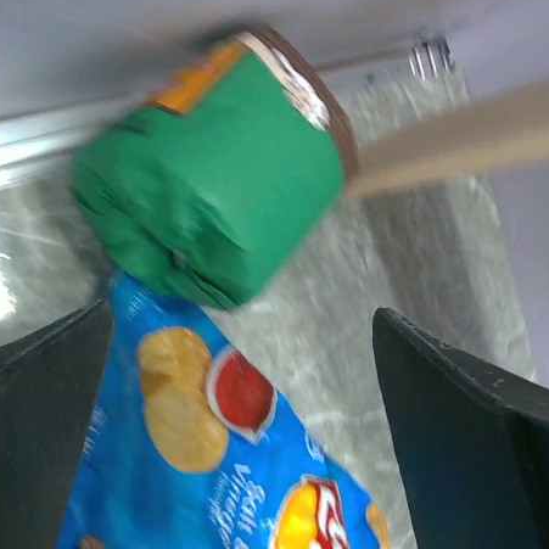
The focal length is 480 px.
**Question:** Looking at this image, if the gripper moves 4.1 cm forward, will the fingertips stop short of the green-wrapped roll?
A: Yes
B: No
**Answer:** A: Yes

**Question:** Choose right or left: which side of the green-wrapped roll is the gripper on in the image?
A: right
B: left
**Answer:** A: right

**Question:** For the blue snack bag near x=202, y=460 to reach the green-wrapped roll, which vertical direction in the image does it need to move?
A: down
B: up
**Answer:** B: up

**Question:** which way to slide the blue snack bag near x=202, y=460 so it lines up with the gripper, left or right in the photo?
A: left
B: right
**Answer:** B: right

